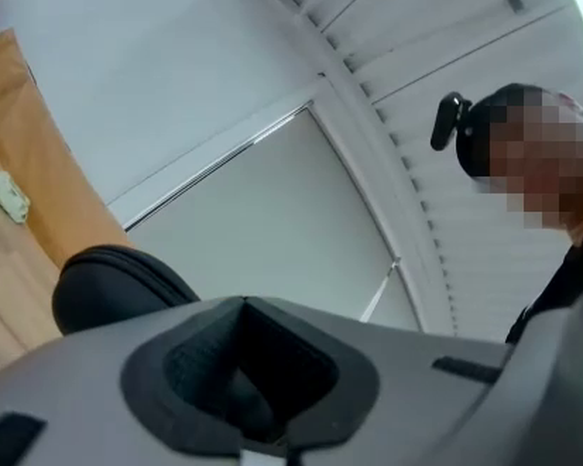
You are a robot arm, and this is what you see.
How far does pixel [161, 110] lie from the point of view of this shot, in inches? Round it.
28 in
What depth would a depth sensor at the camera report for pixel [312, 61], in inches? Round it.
54 in
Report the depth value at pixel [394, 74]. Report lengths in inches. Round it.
53 in
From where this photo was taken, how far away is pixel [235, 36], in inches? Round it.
37 in
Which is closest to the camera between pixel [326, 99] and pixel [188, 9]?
pixel [188, 9]
